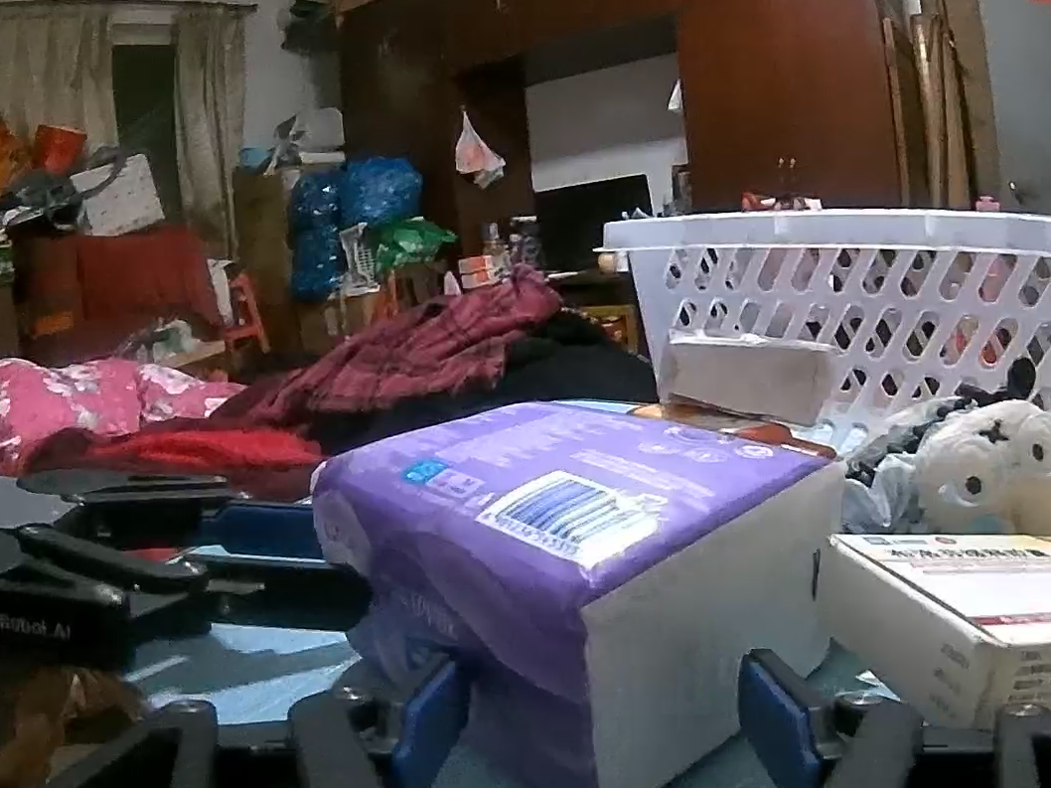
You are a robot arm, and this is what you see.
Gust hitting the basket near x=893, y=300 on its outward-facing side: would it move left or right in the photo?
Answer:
Left
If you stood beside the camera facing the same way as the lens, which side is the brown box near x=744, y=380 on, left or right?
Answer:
Right
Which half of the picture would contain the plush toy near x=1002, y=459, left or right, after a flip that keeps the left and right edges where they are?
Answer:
Right
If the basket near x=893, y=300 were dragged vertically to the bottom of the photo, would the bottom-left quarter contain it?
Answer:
No
